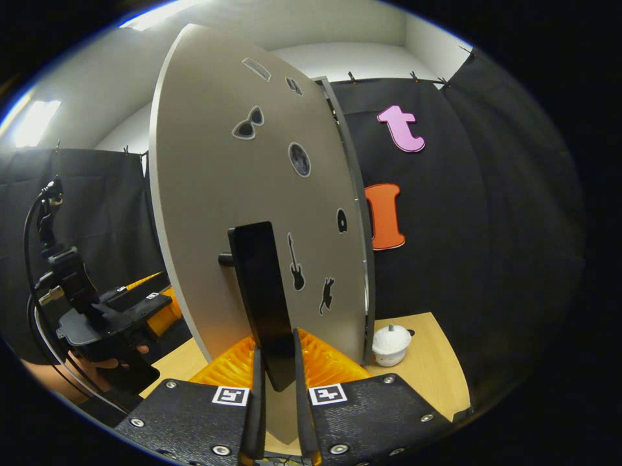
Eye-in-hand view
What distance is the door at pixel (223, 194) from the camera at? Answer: Approximately 11.9 centimetres.
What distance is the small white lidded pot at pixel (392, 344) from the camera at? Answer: Approximately 39.8 centimetres.
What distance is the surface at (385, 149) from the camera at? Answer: Approximately 57.8 centimetres.
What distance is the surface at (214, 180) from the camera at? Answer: Approximately 11.5 centimetres.
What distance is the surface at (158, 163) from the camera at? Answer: Approximately 8.2 centimetres.
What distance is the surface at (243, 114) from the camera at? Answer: Approximately 14.2 centimetres.
